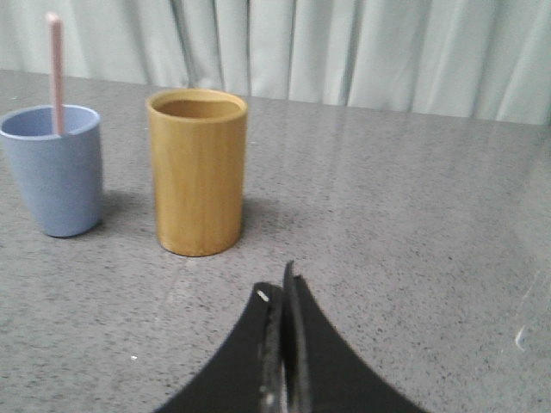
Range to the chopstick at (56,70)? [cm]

Its depth is about 28.9cm.

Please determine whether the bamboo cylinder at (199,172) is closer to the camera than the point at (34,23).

Yes

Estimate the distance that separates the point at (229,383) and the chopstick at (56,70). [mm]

Straight line: 285mm.

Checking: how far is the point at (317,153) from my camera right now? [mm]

I'd estimate 582mm.

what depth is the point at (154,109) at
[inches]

Somewhere near 13.9in.

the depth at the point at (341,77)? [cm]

73.7cm or so.

